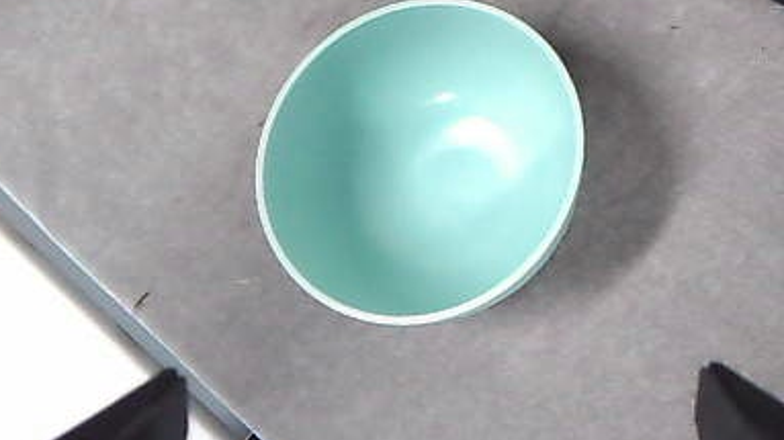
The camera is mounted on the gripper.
Question: If I wanted my jaws lined up with the pale green bowl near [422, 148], how far would I slide sideways (inches)?
Answer: 0.3 inches to the left, more or less.

